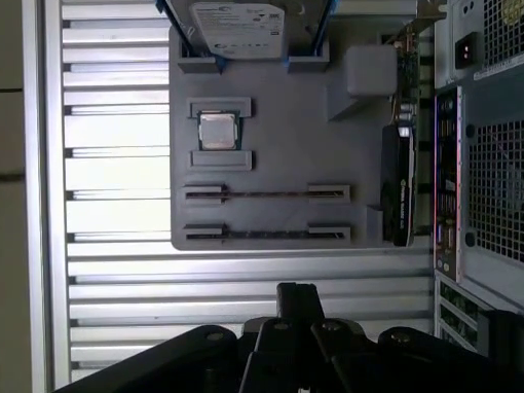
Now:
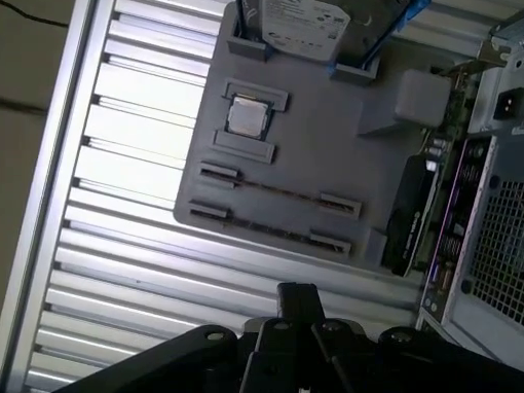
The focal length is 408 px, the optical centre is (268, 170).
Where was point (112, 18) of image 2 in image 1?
[63, 70]
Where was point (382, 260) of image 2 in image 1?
[384, 235]
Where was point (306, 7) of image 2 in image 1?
[239, 12]
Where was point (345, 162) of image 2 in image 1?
[324, 148]
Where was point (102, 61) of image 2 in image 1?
[64, 114]
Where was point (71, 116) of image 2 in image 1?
[49, 175]
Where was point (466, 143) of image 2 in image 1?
[437, 99]
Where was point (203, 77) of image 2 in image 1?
[166, 104]
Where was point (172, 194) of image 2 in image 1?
[165, 225]
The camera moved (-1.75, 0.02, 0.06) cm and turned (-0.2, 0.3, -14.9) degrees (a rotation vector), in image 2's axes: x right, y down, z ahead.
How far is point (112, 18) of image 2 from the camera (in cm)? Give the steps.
Same point in image 1: (63, 70)
Lens distortion: small
Corrected for the turn = (63, 70) rotated by (0.2, -0.3, 14.9) degrees = (93, 18)
Disparity in x = 93 − 112 = -19 px
Pixels from centre = 93 − 268 = -175 px
Depth = (focal length × move right − pixels from centre × move ahead) ÷ disparity = (408 × (-1.75) − (-175) × 0.06) ÷ (-19) = (-714 − (-10.5)) ÷ (-19) = -703.5 ÷ (-19) = 37.0 cm
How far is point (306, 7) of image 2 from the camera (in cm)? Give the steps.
Same point in image 1: (239, 12)
Lens distortion: small
Corrected for the turn = (239, 12) rotated by (0.2, -0.3, 14.9) degrees = (279, 8)
Disparity in x = 279 − 306 = -27 px
Pixels from centre = 279 − 268 = 11 px
Depth = (focal length × move right − pixels from centre × move ahead) ÷ disparity = (408 × (-1.75) − 11 × 0.06) ÷ (-27) = (-714 − 0.66) ÷ (-27) = -714.66 ÷ (-27) = 26.5 cm
